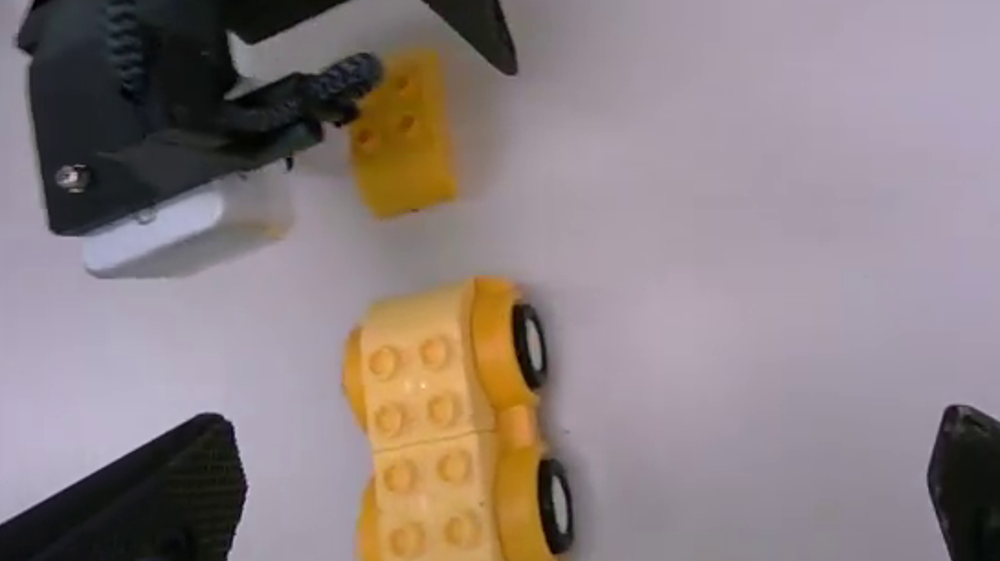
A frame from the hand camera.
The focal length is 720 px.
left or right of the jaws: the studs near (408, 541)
left

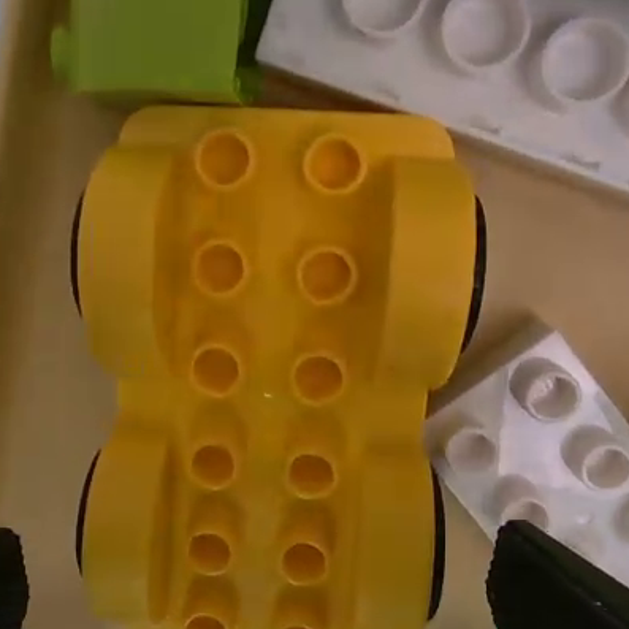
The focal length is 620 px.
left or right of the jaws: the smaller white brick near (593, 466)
right

